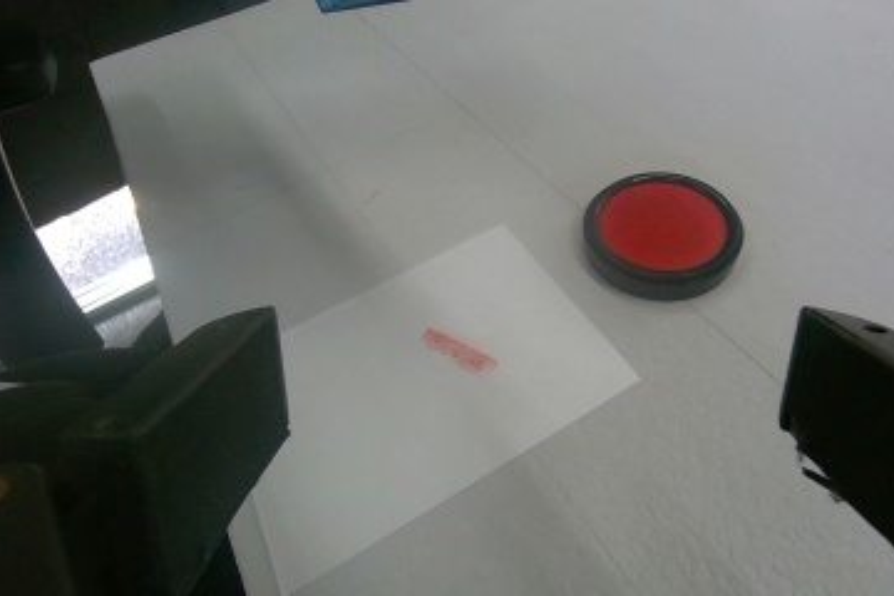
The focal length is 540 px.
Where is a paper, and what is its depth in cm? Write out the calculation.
Location: (445, 368)
Edge pixels: (264, 478), (563, 296)
Apparent size = √((563 − 264)² + (478 − 296)²) = 350 px
Physical size ≈ 14.1 cm
Depth = focal length × physical size ÷ apparent size = 540 × 14.1 ÷ 350 = 21.8 cm
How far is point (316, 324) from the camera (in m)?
0.246
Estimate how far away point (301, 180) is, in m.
0.309
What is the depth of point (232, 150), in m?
0.334
